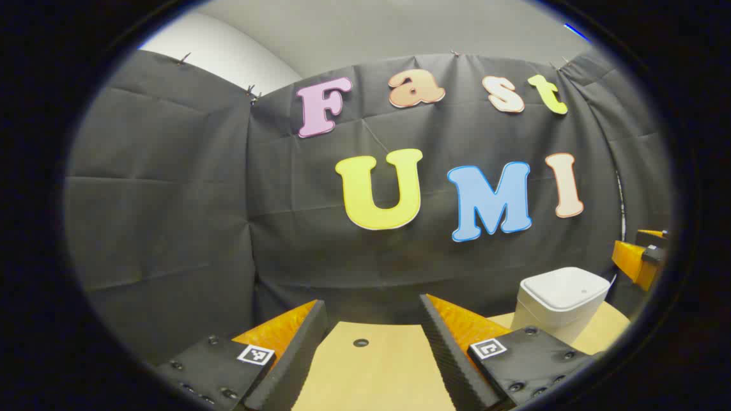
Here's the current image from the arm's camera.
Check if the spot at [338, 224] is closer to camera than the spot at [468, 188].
No.
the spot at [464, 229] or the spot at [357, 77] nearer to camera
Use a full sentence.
Between the spot at [357, 77] and the spot at [464, 229], the nearer to the camera turns out to be the spot at [464, 229].
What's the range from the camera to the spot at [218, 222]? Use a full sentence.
The spot at [218, 222] lies at roughly 72.3 cm from the camera.
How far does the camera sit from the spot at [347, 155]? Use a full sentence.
Along the camera's viewing axis, the spot at [347, 155] is 78.9 cm out.
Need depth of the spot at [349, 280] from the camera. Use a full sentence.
From where the picture was taken, the spot at [349, 280] is about 77.1 cm away.
